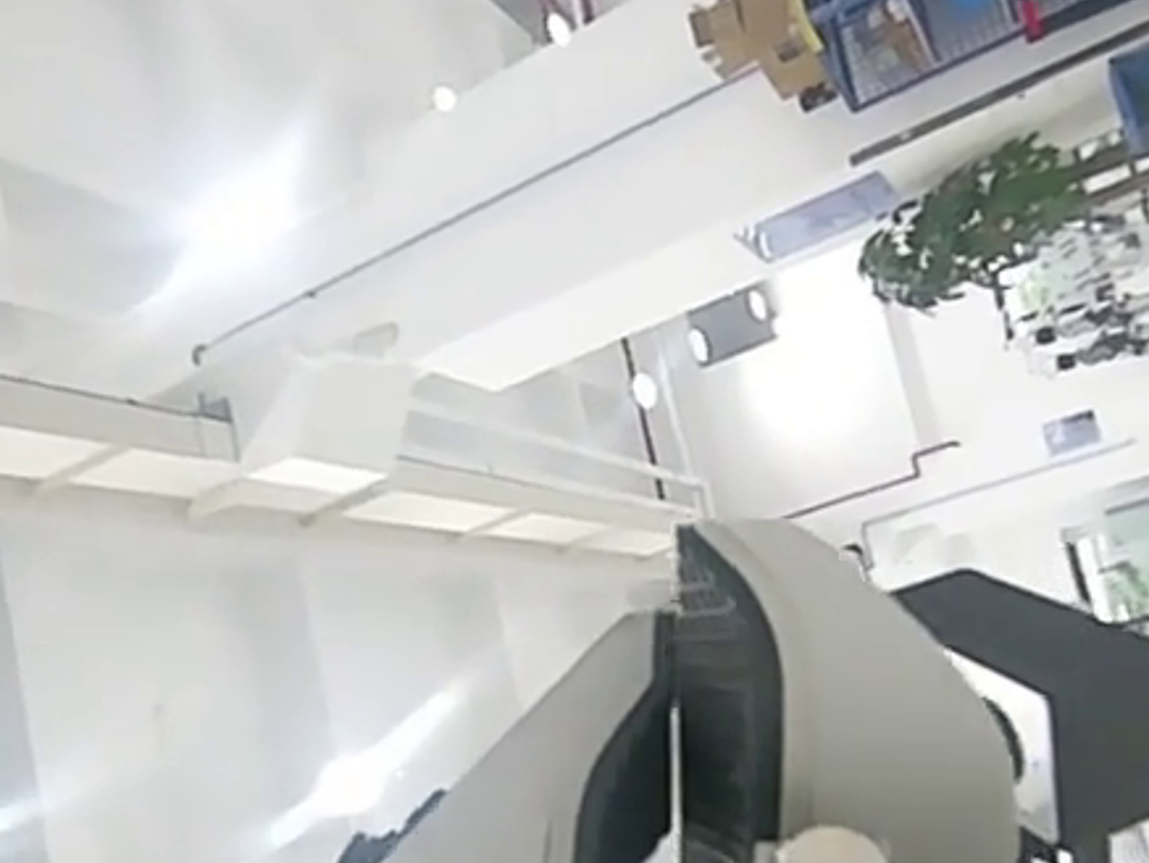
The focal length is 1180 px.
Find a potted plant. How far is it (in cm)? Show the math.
Position in the image: (1003, 198)
Endpoints: (878, 294), (1071, 156)
Size in pixels = √((1071 − 878)² + (294 − 156)²) = 237 px
Real size ≈ 108.3 cm
Depth = focal length × real size ÷ size in pixels = 1180 × 108.3 ÷ 237 = 539.2 cm
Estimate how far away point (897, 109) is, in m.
4.98
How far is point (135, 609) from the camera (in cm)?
547.2
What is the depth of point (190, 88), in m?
5.88
